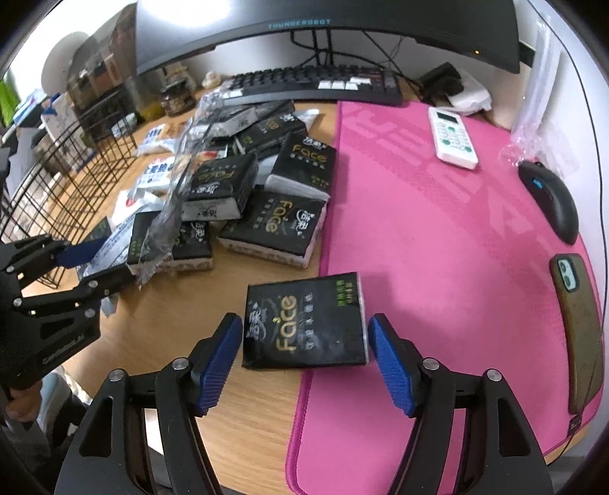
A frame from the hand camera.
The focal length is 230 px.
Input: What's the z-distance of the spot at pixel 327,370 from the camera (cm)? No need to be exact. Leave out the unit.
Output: 12
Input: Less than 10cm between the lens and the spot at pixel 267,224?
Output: no
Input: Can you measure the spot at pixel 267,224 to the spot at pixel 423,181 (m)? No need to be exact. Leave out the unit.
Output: 0.14
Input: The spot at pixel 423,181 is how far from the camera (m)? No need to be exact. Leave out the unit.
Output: 0.18
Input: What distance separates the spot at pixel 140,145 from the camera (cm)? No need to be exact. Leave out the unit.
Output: 26
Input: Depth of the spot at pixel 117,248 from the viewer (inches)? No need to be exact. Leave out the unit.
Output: 6
